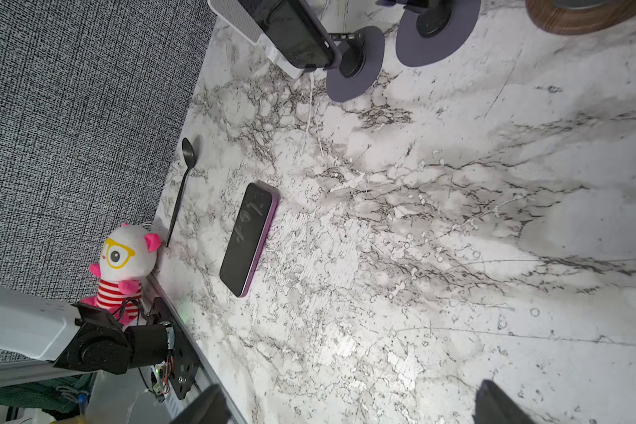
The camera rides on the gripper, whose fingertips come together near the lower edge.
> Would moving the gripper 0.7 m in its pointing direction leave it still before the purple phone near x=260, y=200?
no
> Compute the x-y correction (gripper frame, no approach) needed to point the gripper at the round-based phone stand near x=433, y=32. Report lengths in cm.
right by 9.1 cm, up by 13.3 cm
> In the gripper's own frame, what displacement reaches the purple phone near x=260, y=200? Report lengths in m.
left by 0.109 m, down by 0.039 m, forward by 0.308 m
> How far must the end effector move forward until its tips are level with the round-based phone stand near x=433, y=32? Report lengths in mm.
roughly 264 mm
